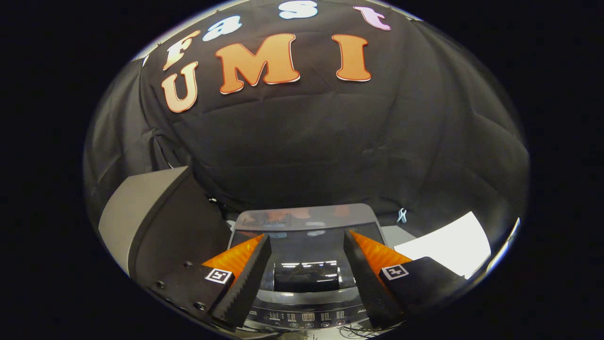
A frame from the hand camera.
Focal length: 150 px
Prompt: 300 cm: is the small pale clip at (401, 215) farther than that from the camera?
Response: no

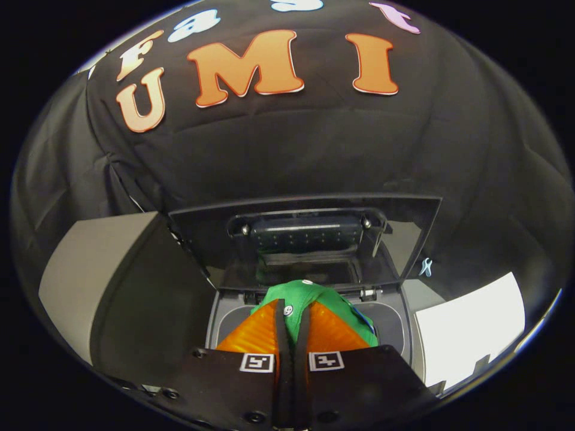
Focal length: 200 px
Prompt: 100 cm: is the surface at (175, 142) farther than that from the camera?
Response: no

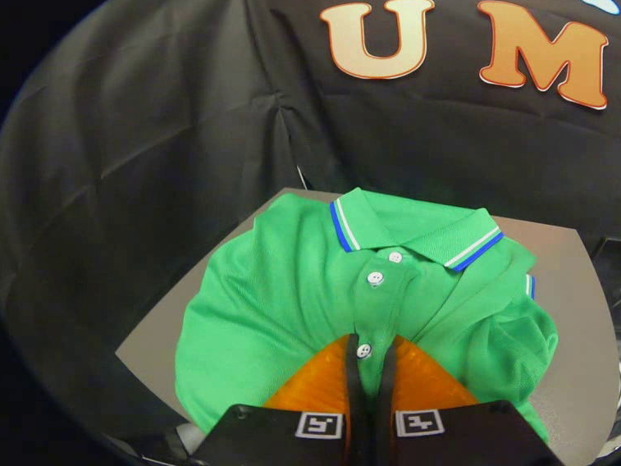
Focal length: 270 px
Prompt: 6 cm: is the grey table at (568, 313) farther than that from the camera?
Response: yes

